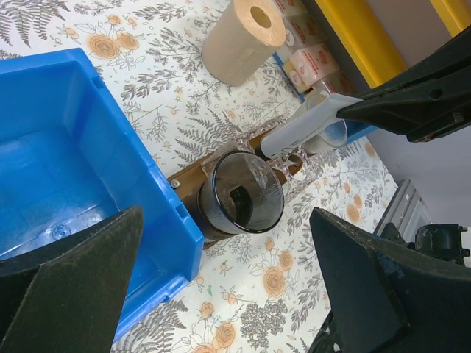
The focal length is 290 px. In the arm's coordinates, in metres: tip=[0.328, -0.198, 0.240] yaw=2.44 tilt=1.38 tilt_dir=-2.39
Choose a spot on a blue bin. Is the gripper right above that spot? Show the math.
Blue bin: pixel (76, 165)
Where the gripper would land: (119, 270)
Offset right in the image ≈ -0.068 m
Offset up in the image ≈ 0.107 m
Image right, in the arm's axes = (cos(yaw), sin(yaw)) = (cos(2.44), sin(2.44)) = (-0.764, 0.645)
Image up, in the arm's axes = (-sin(yaw), cos(yaw)) = (-0.645, -0.764)
Move = offset right × image right + offset up × image up = -0.068 × (-0.764, 0.645) + 0.107 × (-0.645, -0.764) = (-0.017, -0.126) m
Target = tip + move = (0.328, -0.198) + (-0.017, -0.126) = (0.311, -0.324) m
Length of the move = √((-0.017)² + (-0.126)²) = 0.127 m
Lined up (within 0.02 m)? 0.127 ≥ 0.02, so no
